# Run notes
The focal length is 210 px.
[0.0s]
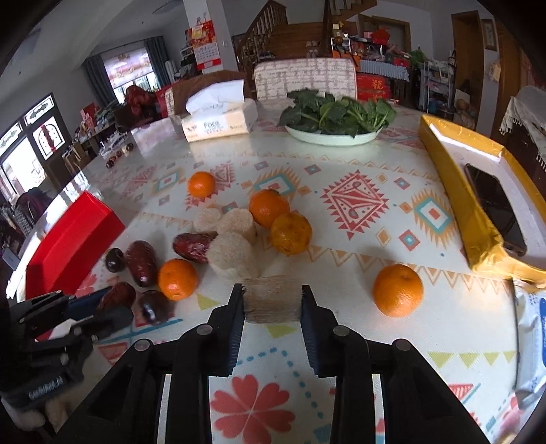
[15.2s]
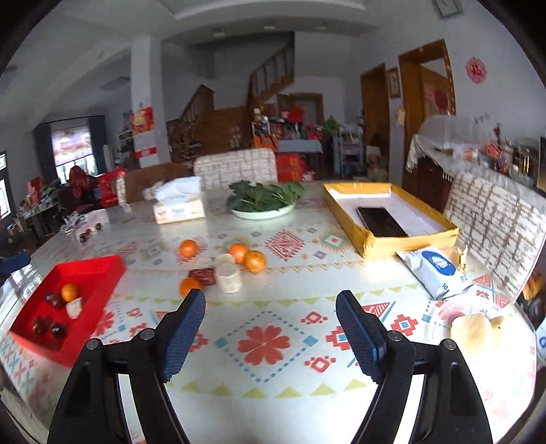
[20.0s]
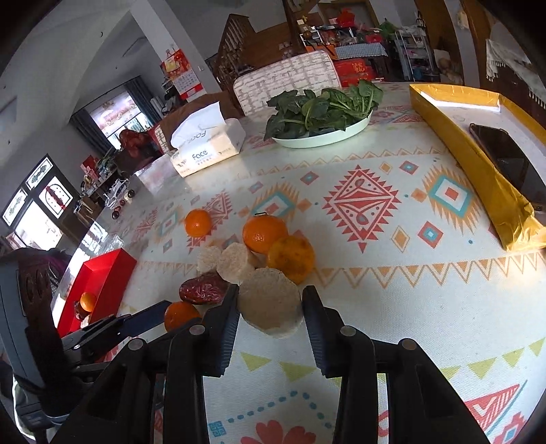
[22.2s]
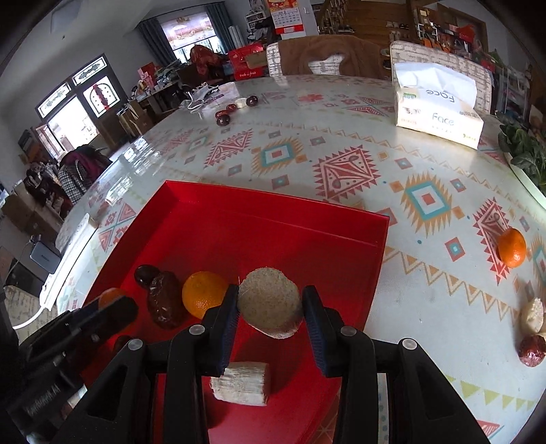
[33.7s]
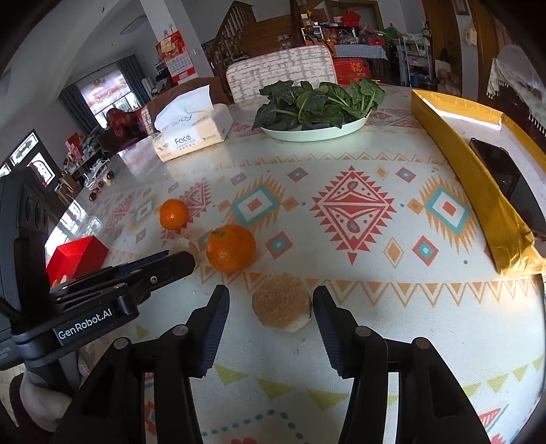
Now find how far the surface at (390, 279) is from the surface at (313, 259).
~5.7 centimetres
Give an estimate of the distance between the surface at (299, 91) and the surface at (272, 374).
That's roughly 30.9 centimetres.
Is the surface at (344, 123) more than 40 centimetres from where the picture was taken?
No
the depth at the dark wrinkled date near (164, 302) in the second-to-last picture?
I'd say 13.5 centimetres.
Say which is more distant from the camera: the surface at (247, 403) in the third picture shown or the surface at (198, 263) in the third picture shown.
That's the surface at (198, 263) in the third picture shown.
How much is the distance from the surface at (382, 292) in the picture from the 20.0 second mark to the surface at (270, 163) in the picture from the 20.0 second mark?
Close to 22.9 centimetres.
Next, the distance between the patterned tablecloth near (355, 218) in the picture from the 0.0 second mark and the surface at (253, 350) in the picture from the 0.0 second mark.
roughly 14.3 centimetres
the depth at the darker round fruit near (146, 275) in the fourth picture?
It's about 16.1 centimetres away.
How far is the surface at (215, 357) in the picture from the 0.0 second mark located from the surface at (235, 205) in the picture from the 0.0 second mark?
My estimate is 17.9 centimetres.
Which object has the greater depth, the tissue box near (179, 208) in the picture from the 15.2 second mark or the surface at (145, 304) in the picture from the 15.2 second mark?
It would be the tissue box near (179, 208) in the picture from the 15.2 second mark.
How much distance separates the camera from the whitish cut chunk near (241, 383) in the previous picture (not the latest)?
Roughly 9.2 centimetres from the viewpoint.
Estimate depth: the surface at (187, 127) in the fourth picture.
Approximately 43.2 centimetres.
